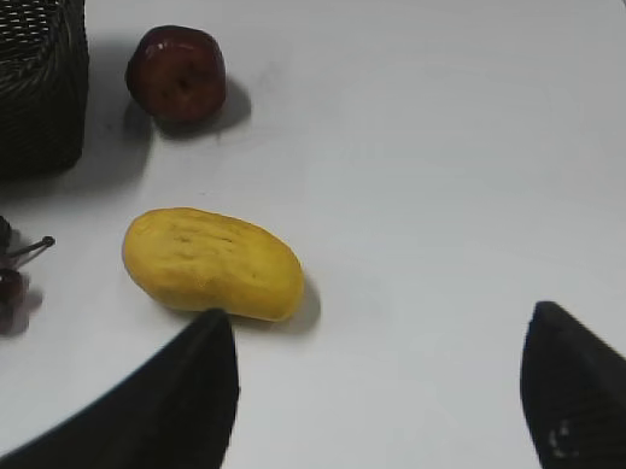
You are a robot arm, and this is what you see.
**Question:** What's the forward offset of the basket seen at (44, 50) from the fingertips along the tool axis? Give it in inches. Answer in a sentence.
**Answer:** Measured along the approach axis, the fingertips are short of the basket seen at (44, 50) by 12.0 inches.

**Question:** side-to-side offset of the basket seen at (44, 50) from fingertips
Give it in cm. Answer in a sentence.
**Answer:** I need to move sideways to line up with the basket seen at (44, 50), and the move is 21.2 centimeters to the left.

